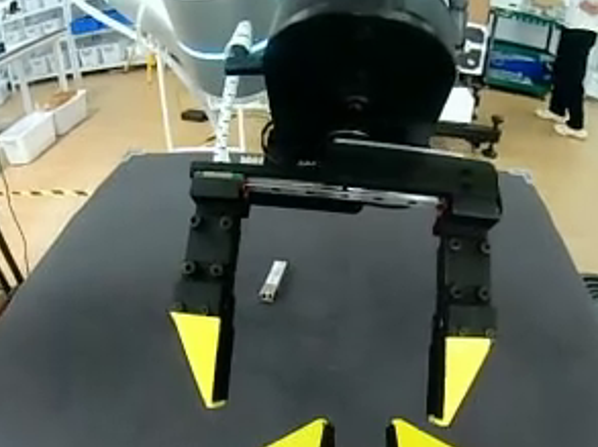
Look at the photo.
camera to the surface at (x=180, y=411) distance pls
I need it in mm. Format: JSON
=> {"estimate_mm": 330}
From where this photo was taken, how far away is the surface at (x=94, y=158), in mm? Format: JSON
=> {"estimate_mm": 2487}
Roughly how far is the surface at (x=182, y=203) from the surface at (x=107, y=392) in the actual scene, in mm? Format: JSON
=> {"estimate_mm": 298}
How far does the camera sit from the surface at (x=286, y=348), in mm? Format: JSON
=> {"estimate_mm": 381}
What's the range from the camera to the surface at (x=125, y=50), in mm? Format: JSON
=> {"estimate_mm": 3913}
